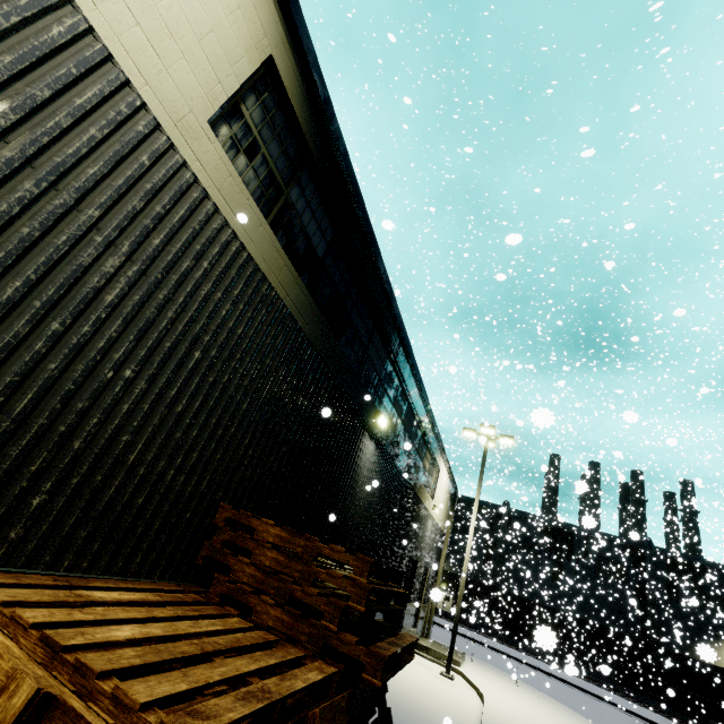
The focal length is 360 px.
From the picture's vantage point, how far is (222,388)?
13.6ft

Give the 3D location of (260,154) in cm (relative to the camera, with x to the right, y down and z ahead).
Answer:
(-125, -257, 448)

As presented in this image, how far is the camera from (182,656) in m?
2.21

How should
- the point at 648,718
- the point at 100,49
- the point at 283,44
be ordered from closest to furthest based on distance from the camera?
the point at 100,49
the point at 283,44
the point at 648,718

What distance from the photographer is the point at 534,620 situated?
152 ft

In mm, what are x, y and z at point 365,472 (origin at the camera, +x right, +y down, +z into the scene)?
(93, 2587, 8492)

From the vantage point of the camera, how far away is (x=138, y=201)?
3070 mm

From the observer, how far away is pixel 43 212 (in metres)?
2.50

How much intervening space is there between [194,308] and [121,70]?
6.37ft

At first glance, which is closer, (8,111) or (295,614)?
(8,111)

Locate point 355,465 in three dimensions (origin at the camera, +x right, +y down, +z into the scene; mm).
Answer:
(-136, 2260, 7902)

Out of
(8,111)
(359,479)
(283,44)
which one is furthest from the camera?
(359,479)

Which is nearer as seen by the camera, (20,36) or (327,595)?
(20,36)

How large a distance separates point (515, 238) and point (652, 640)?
5879 cm

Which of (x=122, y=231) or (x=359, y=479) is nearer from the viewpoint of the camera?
(x=122, y=231)

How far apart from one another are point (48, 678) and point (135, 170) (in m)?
3.38

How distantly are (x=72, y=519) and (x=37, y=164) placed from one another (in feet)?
8.65

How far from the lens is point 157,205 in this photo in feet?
10.6

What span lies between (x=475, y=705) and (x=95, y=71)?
16.8 meters

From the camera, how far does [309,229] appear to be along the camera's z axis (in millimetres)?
5586

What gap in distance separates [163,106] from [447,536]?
2233 cm

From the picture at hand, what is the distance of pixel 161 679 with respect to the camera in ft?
6.11

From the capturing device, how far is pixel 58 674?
1769mm
